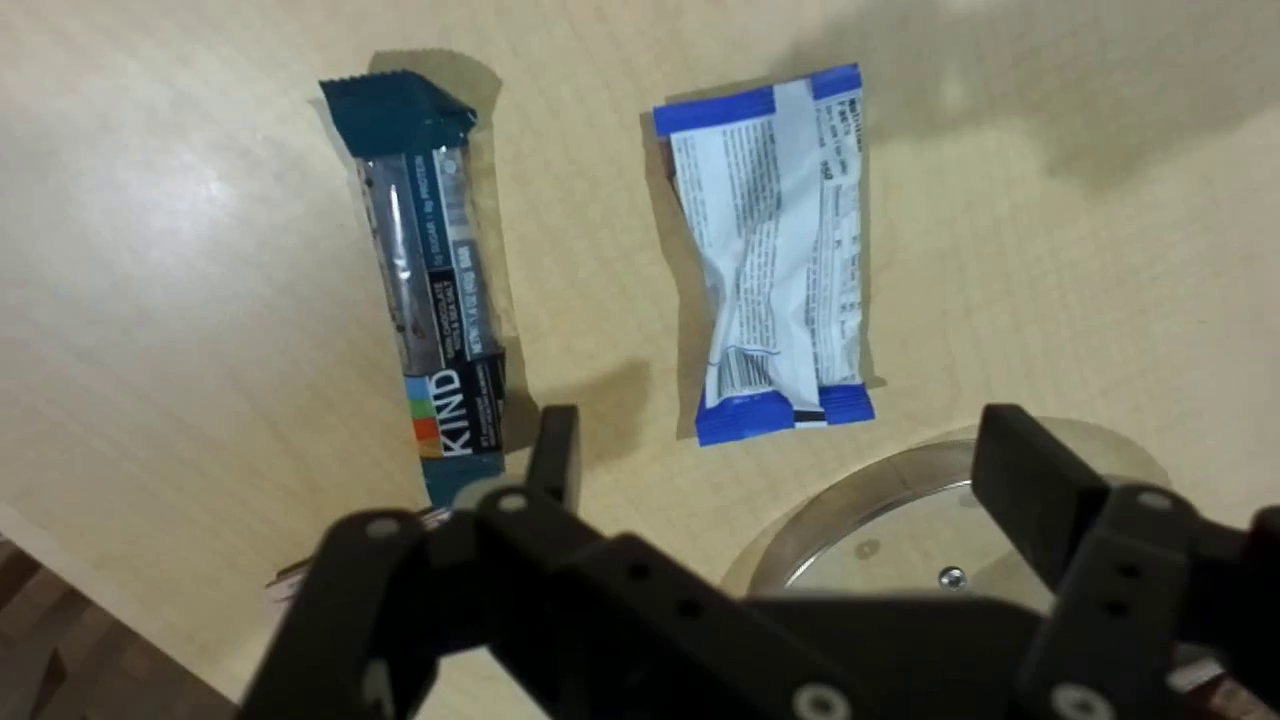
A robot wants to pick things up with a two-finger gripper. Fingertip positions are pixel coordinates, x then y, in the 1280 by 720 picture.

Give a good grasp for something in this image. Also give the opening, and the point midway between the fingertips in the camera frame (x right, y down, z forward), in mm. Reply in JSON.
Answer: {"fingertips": [[675, 286], [880, 249]], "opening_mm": 79, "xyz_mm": [50, -35, 277]}

